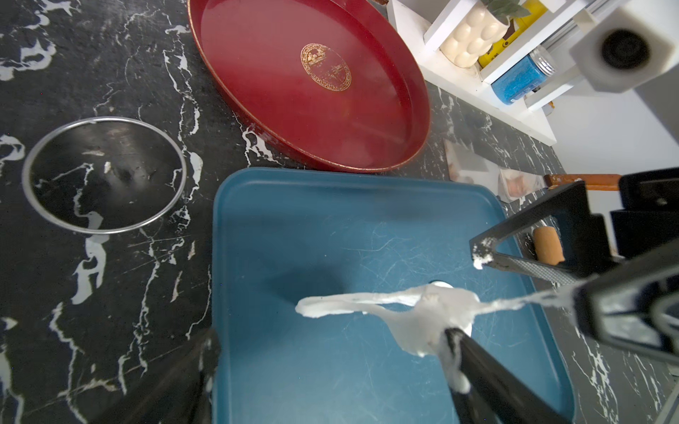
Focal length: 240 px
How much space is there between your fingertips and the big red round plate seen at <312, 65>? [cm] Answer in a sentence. The straight-line distance between the gripper tips and the big red round plate seen at <312, 65> is 29.1 centimeters.
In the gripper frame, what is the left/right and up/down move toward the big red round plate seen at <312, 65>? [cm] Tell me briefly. Move 2.4 centimeters to the left and 10.1 centimeters up.
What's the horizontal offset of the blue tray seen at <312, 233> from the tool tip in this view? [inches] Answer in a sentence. The lateral move that lines the hand up with the blue tray seen at <312, 233> is 0.7 inches to the left.
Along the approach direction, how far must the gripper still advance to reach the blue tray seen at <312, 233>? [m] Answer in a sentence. The along-axis distance from the fingertips to the blue tray seen at <312, 233> works out to 0.117 meters.
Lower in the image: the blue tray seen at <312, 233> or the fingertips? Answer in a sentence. In the image, the fingertips appear lower than the blue tray seen at <312, 233>.
